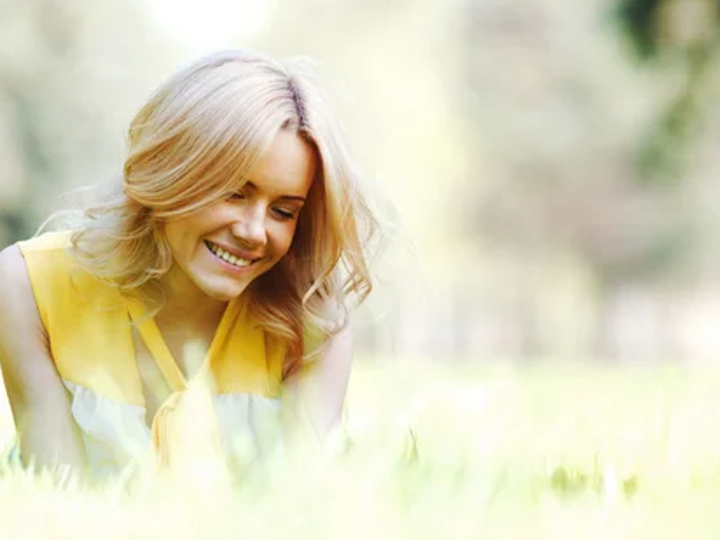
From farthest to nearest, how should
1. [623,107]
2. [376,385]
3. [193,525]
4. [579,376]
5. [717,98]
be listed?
1. [623,107]
2. [717,98]
3. [579,376]
4. [376,385]
5. [193,525]

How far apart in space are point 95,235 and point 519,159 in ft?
83.6

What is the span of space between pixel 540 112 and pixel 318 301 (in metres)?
25.6

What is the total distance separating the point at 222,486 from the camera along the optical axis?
6.73 feet

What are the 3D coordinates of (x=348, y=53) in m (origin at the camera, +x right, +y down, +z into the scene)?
(-0.23, -4.28, 24.39)

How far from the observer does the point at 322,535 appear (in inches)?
66.1

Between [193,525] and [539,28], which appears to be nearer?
[193,525]

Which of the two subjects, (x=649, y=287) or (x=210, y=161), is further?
(x=649, y=287)

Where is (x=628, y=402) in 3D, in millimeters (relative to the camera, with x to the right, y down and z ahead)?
(964, 478, 4513)

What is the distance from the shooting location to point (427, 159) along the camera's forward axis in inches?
979

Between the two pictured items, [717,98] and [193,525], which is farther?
[717,98]

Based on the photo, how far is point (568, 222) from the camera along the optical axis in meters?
28.9

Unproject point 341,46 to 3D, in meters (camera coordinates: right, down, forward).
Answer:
(-0.37, -4.45, 24.56)

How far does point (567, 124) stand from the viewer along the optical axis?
89.6ft

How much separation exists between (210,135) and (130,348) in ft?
1.88

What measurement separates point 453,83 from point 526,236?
4.14 meters

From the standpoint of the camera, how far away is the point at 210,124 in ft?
8.11

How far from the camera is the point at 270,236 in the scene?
254 cm

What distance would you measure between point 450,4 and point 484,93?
99.4 inches

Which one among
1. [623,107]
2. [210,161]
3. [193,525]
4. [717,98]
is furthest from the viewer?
[623,107]

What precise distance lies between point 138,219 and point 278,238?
37cm

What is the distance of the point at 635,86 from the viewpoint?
78.2 feet

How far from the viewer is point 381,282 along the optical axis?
2.90m
